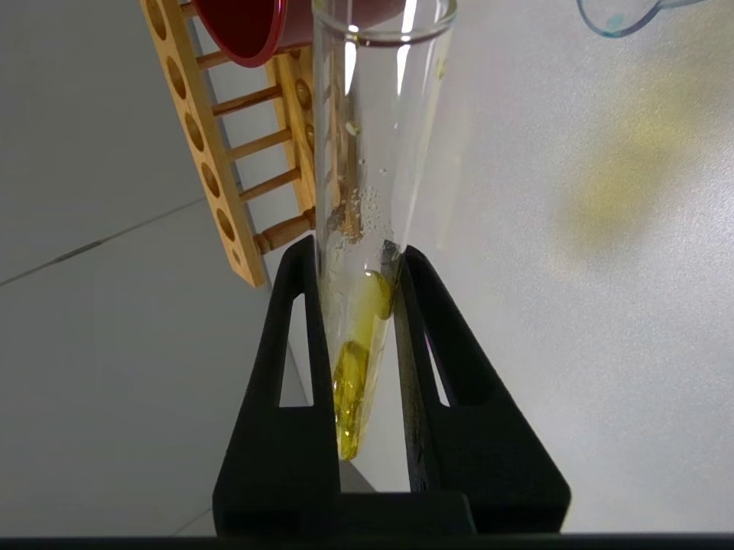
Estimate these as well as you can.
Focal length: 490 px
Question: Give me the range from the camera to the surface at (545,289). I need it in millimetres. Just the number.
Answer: 235

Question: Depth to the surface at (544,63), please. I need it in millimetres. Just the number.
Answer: 185

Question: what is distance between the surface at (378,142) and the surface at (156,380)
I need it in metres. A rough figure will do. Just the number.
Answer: 0.54

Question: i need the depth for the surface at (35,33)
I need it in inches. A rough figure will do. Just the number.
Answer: 14

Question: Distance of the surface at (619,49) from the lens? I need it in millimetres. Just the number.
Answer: 163

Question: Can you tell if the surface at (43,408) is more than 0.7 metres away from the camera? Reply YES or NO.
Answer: NO

